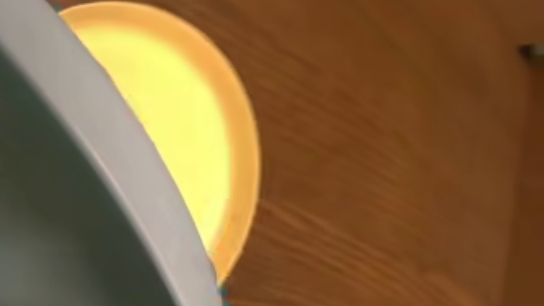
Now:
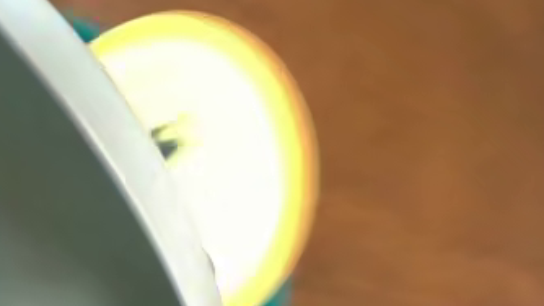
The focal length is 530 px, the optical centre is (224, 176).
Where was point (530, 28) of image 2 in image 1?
[493, 48]
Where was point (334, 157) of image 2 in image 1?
[287, 162]
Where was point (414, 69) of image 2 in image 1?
[376, 79]
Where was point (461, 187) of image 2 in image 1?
[411, 202]
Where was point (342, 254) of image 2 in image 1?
[285, 262]
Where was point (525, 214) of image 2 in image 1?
[469, 231]
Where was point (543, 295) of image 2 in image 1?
out of view
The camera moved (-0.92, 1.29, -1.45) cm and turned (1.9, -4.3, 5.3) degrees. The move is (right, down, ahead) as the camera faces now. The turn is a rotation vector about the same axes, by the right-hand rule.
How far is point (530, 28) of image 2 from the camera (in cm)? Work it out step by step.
In image 1: (493, 48)
Lens distortion: small
With the camera's turn undone = (493, 48) rotated by (-1.9, 4.3, -5.3) degrees = (530, 35)
Shift in y = 35 - 28 = 7 px, too small to triangulate
Depth ≈ 69.8 cm
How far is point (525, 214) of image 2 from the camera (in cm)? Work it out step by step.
In image 1: (469, 231)
Lens distortion: small
With the camera's turn undone = (469, 231) rotated by (-1.9, 4.3, -5.3) degrees = (525, 226)
Shift in y = 226 - 214 = 12 px
Pixels from centre = 226 - 176 = 50 px
Depth = (focal length · move down - pixels from centre · move ahead) / shift = (530 · 1.29 - 50 · (-1.45)) / 12 = (683.7 - (-72.5)) / 12 = 756.2 / 12 = 63.0 cm
